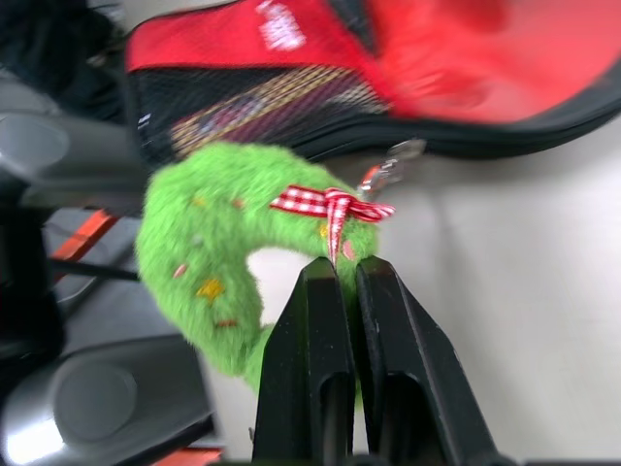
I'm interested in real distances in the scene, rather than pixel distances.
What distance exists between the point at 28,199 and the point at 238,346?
34.6 cm

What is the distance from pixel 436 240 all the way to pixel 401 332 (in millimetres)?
107

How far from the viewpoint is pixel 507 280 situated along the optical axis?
0.158 m

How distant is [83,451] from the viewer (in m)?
0.263

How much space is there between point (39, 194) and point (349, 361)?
382 mm

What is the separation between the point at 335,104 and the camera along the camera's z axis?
0.591 ft

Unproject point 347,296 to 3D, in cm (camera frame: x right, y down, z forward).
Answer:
(1.0, 1.5, 8.8)

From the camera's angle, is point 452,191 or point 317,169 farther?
point 452,191

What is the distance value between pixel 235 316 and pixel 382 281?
42mm

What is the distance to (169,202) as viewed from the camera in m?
0.097

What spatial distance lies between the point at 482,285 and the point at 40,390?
0.297 metres

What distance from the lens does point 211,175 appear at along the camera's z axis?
100 mm

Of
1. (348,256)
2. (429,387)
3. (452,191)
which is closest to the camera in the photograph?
(429,387)

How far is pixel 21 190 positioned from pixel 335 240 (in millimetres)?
356

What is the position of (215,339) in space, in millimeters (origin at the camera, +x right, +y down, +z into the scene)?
(-23, 27, 99)

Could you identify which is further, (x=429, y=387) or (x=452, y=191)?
(x=452, y=191)

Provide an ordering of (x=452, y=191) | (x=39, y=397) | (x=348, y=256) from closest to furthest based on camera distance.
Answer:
1. (x=348, y=256)
2. (x=452, y=191)
3. (x=39, y=397)

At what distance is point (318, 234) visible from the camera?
9.9cm

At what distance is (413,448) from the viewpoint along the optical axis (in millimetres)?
62

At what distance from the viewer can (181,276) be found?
9.5 cm

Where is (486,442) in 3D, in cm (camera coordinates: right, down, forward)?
(2.6, 3.1, 5.5)

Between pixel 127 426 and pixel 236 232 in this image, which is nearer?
pixel 236 232

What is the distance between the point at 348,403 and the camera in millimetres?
63
